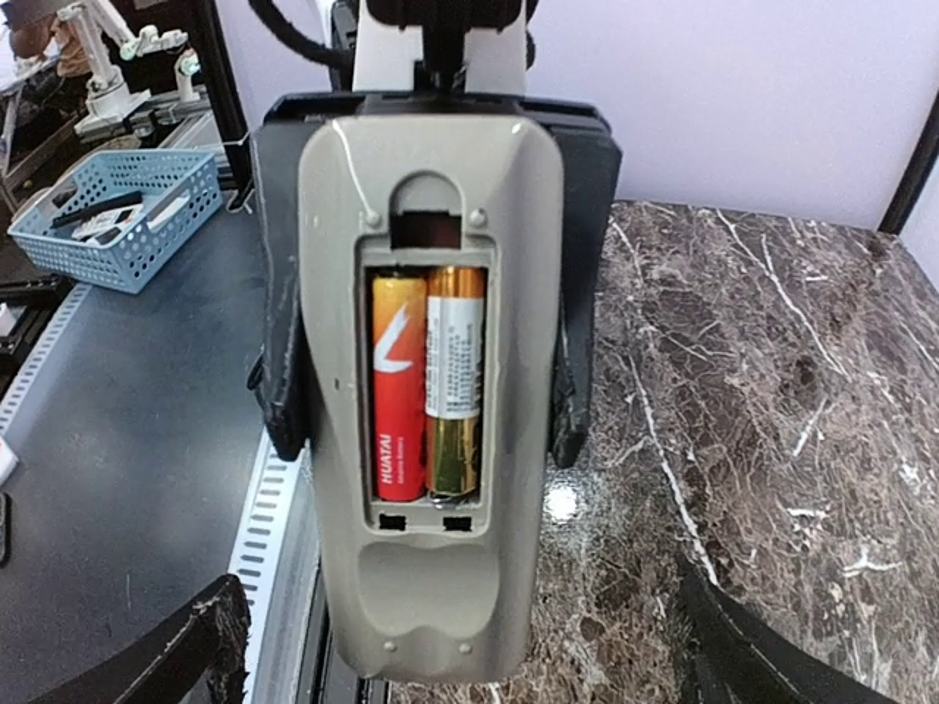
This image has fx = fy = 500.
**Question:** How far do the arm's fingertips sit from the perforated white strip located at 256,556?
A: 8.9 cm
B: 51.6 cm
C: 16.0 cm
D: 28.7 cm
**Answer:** D: 28.7 cm

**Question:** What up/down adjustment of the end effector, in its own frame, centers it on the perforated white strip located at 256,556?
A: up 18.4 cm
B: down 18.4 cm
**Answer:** B: down 18.4 cm

